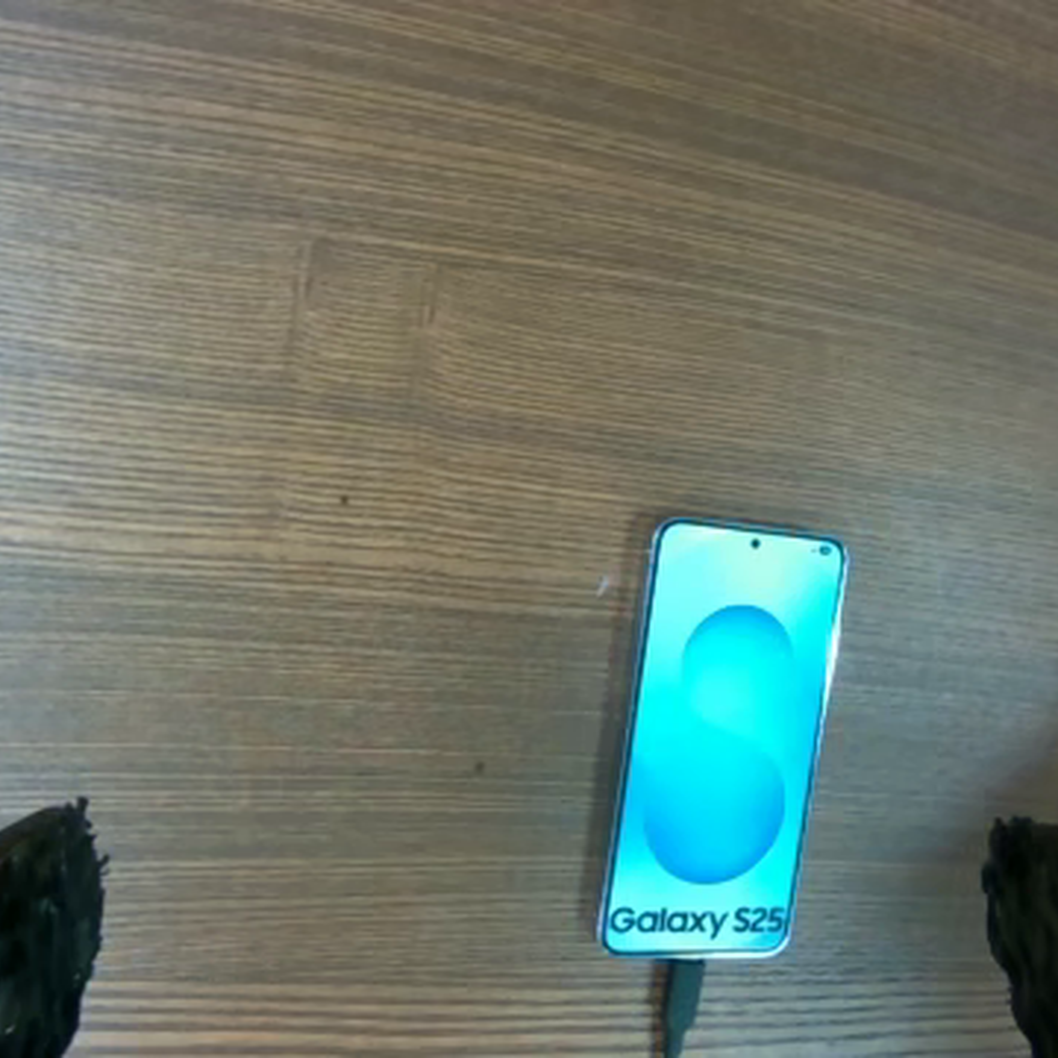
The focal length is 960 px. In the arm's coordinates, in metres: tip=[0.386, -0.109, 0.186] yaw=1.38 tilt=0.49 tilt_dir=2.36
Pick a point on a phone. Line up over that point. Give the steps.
Phone: pixel (742, 615)
Spot straight below the gripper: (372, 608)
Offset right in the image ~ 0.118 m
Offset up in the image ~ -0.005 m
Image right, in the arm's axes = (cos(yaw), sin(yaw)) = (cos(1.38), sin(1.38)) = (0.190, 0.982)
Image up, in the arm's axes = (-sin(yaw), cos(yaw)) = (-0.982, 0.190)
Move = offset right * image right + offset up * image up = 0.118 * (0.190, 0.982) + (-0.005) * (-0.982, 0.190) = (0.027, 0.115) m
Goal = tip + move = (0.386, -0.109) + (0.027, 0.115) = (0.413, 0.006) m
Distance to move = sqrt(0.027**2 + 0.115**2) = 0.118 m
Already lined up (within 0.02 m)? 0.118 >= 0.02, so no
